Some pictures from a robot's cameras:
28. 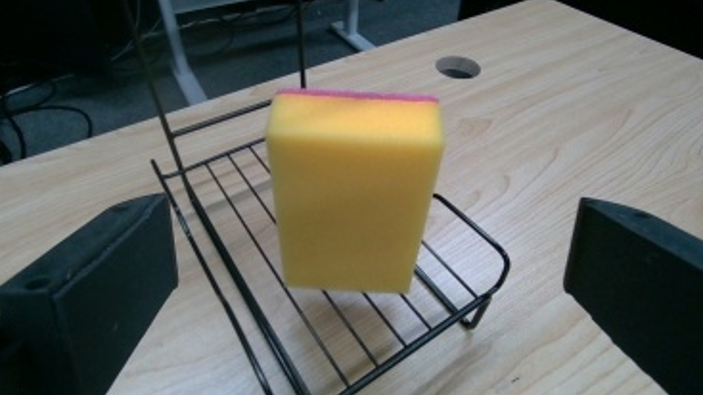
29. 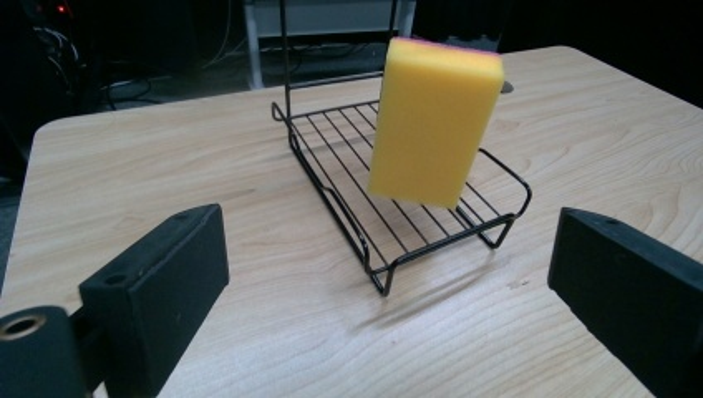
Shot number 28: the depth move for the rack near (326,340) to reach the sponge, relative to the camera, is closer
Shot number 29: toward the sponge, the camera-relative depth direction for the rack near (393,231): closer
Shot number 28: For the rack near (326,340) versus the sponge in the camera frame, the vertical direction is down.
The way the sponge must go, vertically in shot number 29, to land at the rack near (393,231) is down.
